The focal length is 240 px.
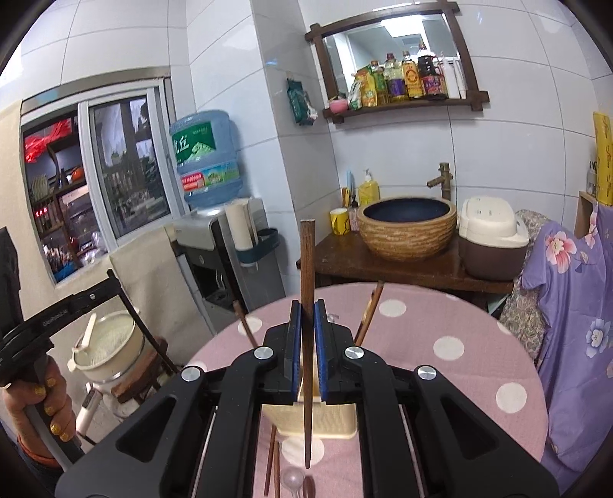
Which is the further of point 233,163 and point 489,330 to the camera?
point 233,163

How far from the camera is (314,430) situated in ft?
0.92

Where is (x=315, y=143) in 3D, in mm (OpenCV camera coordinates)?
(35, -465, 988)

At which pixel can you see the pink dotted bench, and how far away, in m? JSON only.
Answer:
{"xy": [441, 326], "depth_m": 0.454}

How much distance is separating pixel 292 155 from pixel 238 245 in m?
0.40

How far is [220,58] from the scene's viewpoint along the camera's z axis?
750mm

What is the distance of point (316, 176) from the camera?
101.4 centimetres

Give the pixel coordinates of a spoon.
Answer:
[292, 479]

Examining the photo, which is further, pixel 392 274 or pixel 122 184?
pixel 122 184

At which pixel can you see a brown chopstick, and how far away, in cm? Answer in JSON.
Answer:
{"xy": [307, 268], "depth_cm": 11.6}

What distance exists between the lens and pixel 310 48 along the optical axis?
0.89 meters

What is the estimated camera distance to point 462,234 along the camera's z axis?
55.8cm

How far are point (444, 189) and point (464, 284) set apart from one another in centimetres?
44.5

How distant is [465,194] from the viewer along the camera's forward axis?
85.4 cm

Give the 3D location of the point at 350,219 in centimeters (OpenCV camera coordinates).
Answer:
(20.0, -12.8, 107.8)

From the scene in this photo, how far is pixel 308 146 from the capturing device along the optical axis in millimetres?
950

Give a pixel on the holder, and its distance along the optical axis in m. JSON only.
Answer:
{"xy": [337, 421], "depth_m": 0.253}

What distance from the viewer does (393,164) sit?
0.99 m

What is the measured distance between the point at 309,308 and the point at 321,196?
0.97 m

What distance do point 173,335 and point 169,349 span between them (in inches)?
3.11

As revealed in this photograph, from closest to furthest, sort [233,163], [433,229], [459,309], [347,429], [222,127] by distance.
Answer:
[347,429] → [459,309] → [433,229] → [222,127] → [233,163]
